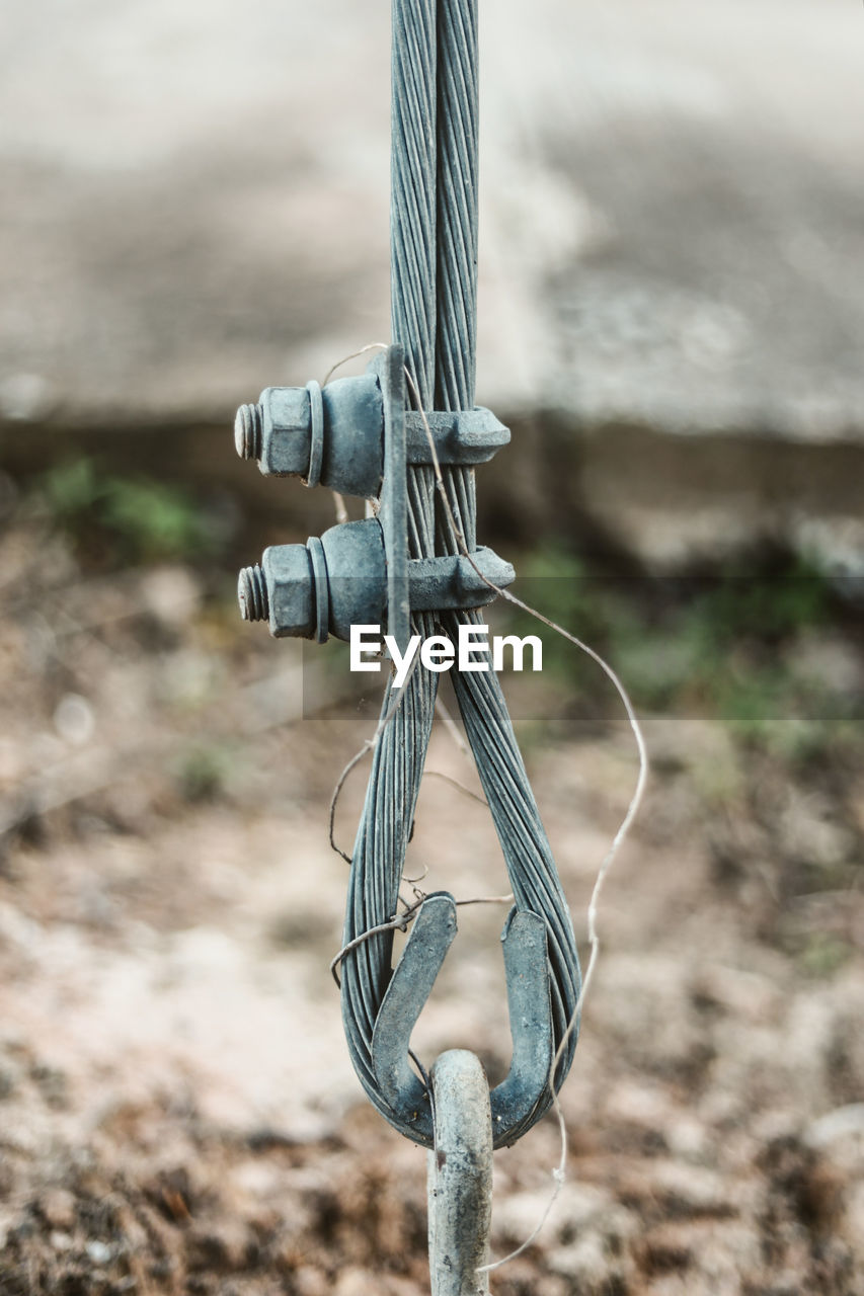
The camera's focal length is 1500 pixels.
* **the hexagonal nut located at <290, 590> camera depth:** 34 cm
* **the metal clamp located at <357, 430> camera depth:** 34 cm
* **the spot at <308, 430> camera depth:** 34 cm
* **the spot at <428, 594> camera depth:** 34 cm
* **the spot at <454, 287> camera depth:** 35 cm
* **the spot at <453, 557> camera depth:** 35 cm
